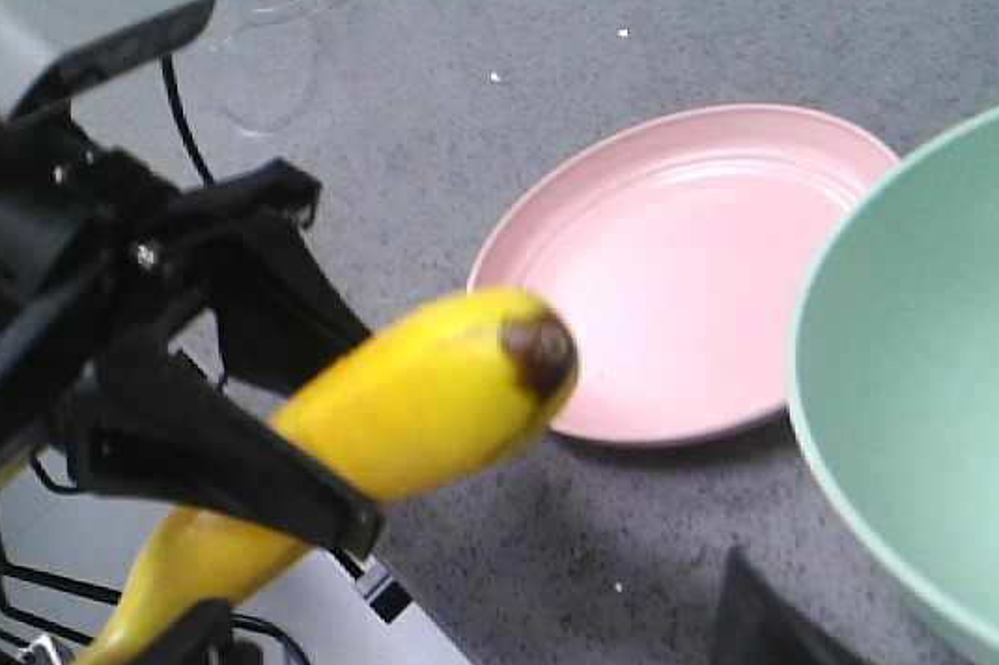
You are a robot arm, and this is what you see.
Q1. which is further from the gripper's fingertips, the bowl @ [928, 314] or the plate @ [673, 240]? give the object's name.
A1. The plate.

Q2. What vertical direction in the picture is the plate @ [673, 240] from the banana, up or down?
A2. Up.

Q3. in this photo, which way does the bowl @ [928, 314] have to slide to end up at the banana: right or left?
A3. Left.

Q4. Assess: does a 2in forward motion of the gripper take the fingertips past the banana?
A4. No.

